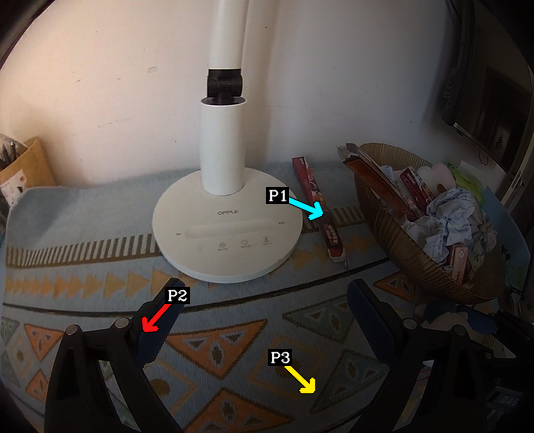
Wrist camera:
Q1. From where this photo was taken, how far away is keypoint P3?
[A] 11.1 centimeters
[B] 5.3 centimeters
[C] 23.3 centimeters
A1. A

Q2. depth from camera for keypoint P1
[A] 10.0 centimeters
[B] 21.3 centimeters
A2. B

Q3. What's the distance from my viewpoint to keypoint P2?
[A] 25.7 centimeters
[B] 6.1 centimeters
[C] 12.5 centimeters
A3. B

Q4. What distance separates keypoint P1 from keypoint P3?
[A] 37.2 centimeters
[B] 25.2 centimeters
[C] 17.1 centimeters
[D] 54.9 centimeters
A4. C

